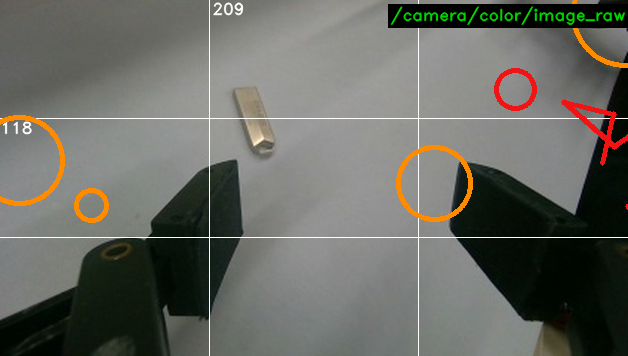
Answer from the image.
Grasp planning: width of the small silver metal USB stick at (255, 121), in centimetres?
1.3 cm
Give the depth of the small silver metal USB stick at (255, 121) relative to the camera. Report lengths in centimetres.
16.4 cm
